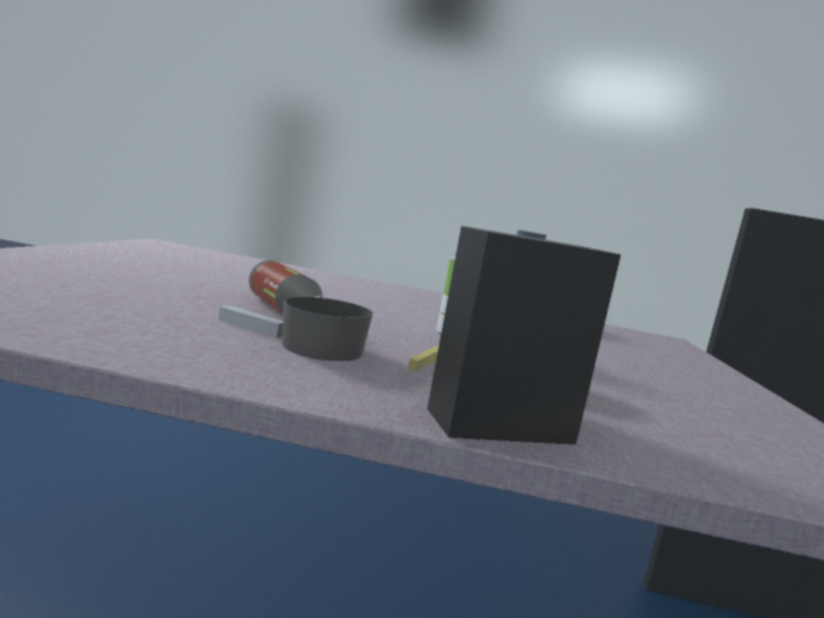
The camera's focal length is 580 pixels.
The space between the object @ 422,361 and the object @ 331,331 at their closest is 0.056 m.
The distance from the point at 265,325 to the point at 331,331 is 0.114 m.
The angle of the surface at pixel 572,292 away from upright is 0°.
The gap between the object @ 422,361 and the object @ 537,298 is 0.119 m.
